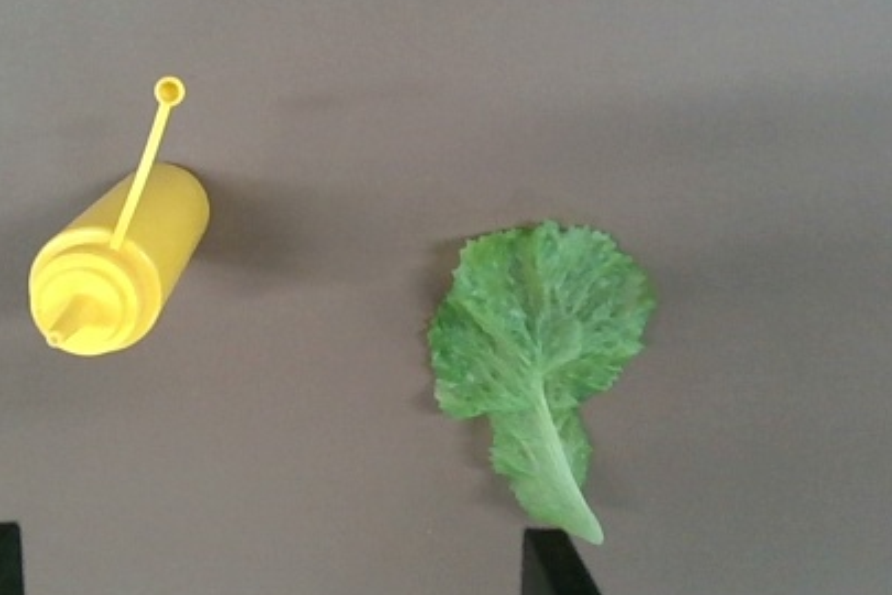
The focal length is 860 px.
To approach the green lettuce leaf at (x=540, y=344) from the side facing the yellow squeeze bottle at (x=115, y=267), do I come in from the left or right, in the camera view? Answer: left
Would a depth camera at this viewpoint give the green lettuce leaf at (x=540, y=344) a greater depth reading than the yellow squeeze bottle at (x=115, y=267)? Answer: yes
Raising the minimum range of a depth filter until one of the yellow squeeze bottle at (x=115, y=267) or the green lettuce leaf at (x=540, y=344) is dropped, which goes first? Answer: the yellow squeeze bottle
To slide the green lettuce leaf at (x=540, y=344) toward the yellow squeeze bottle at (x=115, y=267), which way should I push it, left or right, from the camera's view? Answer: left
